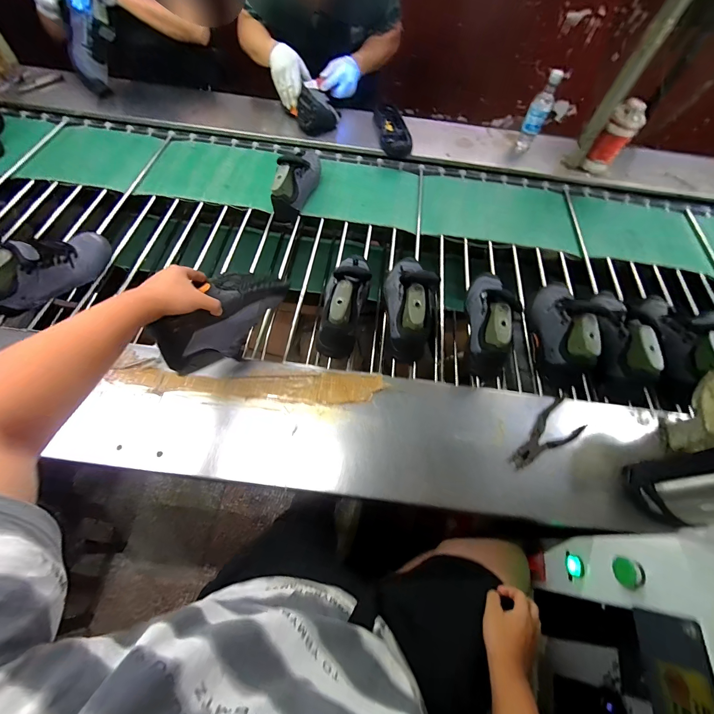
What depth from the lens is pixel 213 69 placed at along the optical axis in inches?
63.80

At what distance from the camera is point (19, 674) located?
0.172 m

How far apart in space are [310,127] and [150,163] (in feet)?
1.796

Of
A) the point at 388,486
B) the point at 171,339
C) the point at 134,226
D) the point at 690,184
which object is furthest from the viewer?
the point at 690,184

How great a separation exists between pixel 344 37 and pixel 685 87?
1331 millimetres

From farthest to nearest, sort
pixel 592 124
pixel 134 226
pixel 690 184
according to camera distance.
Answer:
pixel 690 184, pixel 592 124, pixel 134 226

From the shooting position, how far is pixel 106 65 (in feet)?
3.906

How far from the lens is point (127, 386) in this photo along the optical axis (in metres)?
0.656

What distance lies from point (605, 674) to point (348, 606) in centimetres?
66.6

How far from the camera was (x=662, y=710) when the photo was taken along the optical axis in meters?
0.419

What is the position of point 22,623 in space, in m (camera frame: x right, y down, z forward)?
(-0.192, 0.153, 0.189)

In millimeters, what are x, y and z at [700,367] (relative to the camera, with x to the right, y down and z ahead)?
(729, 22, 700)

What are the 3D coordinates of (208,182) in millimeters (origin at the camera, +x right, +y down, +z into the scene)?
(-478, -561, 1060)

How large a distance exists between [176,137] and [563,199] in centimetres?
138.8

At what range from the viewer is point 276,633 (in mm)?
313

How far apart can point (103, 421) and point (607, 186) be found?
1647 millimetres

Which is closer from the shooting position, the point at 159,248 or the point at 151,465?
the point at 151,465

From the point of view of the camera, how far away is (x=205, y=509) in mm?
1239

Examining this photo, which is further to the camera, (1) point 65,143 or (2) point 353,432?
(1) point 65,143

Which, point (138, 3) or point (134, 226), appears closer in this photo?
point (134, 226)

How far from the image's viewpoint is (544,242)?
101.4 centimetres

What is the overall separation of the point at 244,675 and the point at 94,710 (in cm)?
11.9

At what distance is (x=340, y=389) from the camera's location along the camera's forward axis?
669mm
